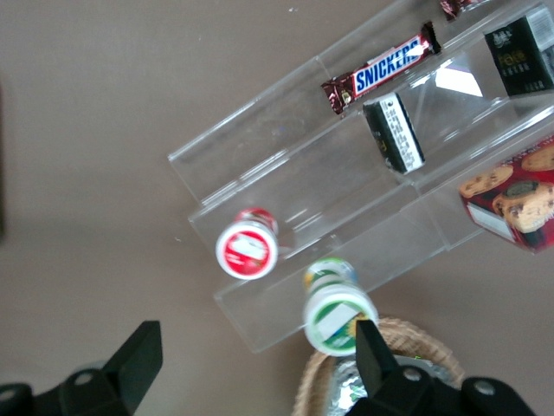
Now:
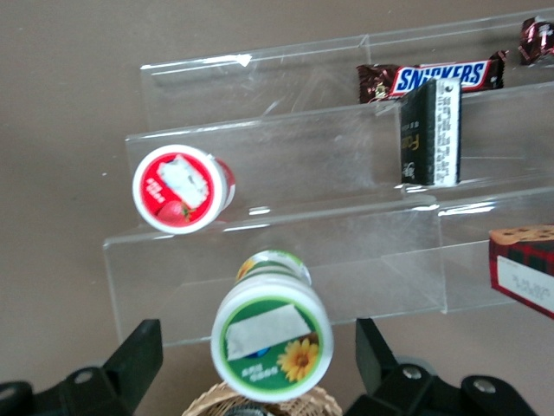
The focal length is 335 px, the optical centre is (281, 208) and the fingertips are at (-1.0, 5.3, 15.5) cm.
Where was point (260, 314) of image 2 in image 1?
[328, 314]
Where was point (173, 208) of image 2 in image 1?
[249, 264]
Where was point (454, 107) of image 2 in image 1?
[400, 114]
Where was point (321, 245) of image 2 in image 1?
[349, 242]
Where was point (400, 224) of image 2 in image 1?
[394, 208]
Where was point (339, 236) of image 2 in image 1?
[358, 232]
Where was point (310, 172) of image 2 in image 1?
[321, 186]
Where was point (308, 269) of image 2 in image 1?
[347, 261]
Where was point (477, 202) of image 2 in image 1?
[441, 170]
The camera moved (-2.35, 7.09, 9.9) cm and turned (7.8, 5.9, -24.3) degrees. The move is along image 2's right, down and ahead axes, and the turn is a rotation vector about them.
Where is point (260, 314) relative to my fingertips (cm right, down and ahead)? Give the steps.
In image 1: (328, 314)
Lens distortion: small
Corrected for the turn = (328, 314) rotated by (-7.8, -5.9, 24.3) degrees = (236, 369)
Shift in y = 369 − 314 = 55 px
Pixels from centre = 369 − 208 = 161 px
Depth = (focal length × move down − pixels from centre × move ahead) / shift = (335 × 7.09 − 161 × 9.9) / 55 = (2375.15 − 1593.9) / 55 = 781.25 / 55 = 14.2 cm
Right of the camera = (x − centre x) × depth / focal length = (260 − 281) × 14.2 / 335 = -0.9 cm
Down from the camera = (y − centre y) × depth / focal length = (314 − 208) × 14.2 / 335 = 4.5 cm
Offset = (right, down, depth) − fingertips = (-0.9, 4.5, 14.2) − (-1.0, 5.3, 15.5) = (0.1, -0.8, -1.3) cm
Would closing now pinch that exact spot? yes
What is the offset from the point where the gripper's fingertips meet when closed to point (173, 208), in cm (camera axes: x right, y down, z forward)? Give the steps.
In image 1: (249, 264)
Lens distortion: small
Corrected for the turn = (249, 264) rotated by (-7.8, -5.9, 24.3) degrees = (182, 286)
Shift in y = 286 − 208 = 78 px
Pixels from centre = 286 − 208 = 78 px
Depth = (focal length × move down − pixels from centre × move ahead) / shift = (335 × 7.09 − 78 × 9.9) / 78 = (2375.15 − 772.2) / 78 = 1602.95 / 78 = 20.6 cm
Right of the camera = (x − centre x) × depth / focal length = (173 − 281) × 20.6 / 335 = -6.6 cm
Down from the camera = (y − centre y) × depth / focal length = (208 − 208) × 20.6 / 335 = 0.0 cm
Offset = (right, down, depth) − fingertips = (-6.6, 0.0, 20.6) − (-1.0, 5.3, 15.5) = (-5.6, -5.3, 5.1) cm
Would closing now pinch that exact spot? no
